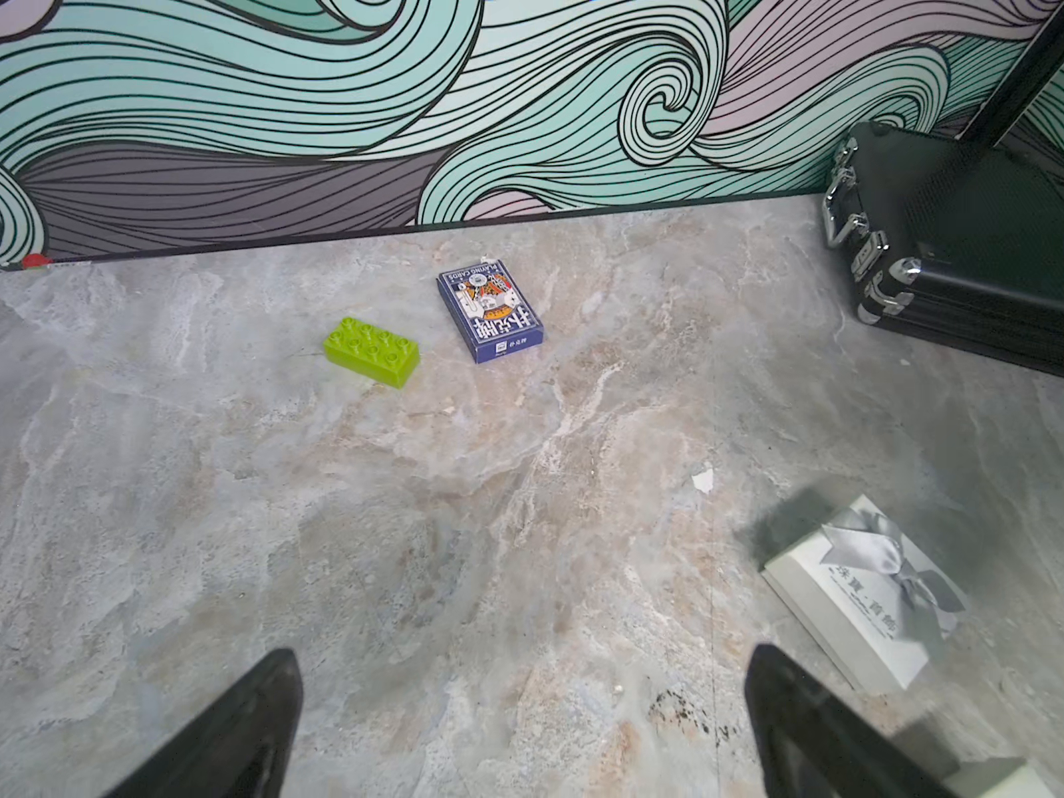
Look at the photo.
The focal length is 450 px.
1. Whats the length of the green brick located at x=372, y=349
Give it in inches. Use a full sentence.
Measured end to end, the green brick located at x=372, y=349 is approximately 2.7 in.
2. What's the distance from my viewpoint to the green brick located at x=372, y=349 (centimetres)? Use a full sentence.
From where the picture was taken, the green brick located at x=372, y=349 is about 33.5 cm away.
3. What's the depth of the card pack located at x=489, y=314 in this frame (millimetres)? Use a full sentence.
The estimated depth of the card pack located at x=489, y=314 from the camera is 368 mm.
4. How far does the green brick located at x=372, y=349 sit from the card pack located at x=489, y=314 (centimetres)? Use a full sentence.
Taking depth into account, the card pack located at x=489, y=314 and the green brick located at x=372, y=349 are 9.7 cm apart.
